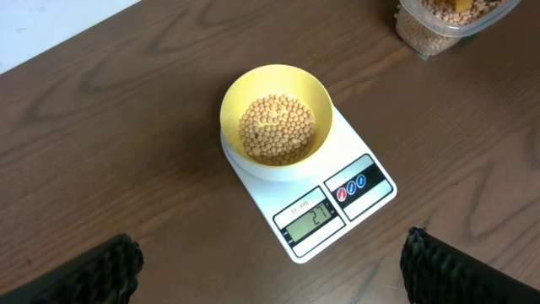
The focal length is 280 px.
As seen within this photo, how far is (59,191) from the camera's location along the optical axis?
354mm

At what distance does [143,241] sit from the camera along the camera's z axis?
1.085ft

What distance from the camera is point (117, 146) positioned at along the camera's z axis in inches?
14.66

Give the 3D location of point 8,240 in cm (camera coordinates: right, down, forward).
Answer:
(-32.6, 10.8, 33.5)

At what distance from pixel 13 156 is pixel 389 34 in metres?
0.571

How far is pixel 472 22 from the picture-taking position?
0.345 metres

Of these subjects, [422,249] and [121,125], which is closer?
[422,249]

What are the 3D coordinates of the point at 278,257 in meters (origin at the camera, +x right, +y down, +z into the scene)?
(0.008, 0.123, 0.321)

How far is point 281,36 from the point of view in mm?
427

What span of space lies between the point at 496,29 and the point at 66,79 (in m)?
0.667

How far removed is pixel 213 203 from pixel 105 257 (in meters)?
0.269

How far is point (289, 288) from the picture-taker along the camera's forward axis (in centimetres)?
31.0

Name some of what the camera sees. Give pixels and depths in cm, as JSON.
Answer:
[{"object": "pale yellow-green bowl", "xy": [276, 118], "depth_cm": 32.6}, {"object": "white scale", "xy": [325, 203], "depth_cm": 32.2}]

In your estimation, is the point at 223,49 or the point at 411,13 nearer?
the point at 411,13

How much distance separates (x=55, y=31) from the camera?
41.8cm

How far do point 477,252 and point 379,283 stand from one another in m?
0.124

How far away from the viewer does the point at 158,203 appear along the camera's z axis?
1.133 ft
